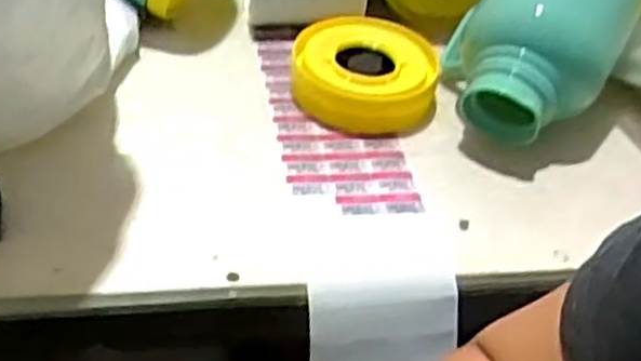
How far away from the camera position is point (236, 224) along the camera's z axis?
652 millimetres

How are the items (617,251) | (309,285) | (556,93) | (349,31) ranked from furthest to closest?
(349,31) → (556,93) → (309,285) → (617,251)

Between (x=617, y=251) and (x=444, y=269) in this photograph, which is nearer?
(x=617, y=251)

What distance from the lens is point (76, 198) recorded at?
2.163 feet

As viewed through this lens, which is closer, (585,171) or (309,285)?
(309,285)

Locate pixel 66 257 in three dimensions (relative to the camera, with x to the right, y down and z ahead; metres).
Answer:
(-0.178, 0.054, 0.603)

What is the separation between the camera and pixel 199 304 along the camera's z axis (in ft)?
1.996

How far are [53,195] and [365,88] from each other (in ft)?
0.923

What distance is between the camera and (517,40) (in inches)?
28.60

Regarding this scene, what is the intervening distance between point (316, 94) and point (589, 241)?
26.3 cm

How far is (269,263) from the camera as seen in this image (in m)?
0.618

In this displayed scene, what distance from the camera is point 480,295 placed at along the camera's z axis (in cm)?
65.4

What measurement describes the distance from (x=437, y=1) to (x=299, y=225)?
0.344 meters

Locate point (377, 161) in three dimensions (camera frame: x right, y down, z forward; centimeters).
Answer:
(4.8, -1.6, 72.8)

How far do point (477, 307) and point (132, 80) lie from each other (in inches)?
14.77

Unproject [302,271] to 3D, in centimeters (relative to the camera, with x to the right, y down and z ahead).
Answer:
(-1.3, 6.5, 61.5)

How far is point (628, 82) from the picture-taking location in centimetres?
79.5

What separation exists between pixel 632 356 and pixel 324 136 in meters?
0.443

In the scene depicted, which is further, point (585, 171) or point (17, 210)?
point (585, 171)

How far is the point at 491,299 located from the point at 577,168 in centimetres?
15.8

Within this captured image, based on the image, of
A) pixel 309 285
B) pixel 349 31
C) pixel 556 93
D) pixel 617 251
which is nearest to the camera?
pixel 617 251

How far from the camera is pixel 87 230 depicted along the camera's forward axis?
0.631m

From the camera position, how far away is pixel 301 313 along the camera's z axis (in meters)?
0.642
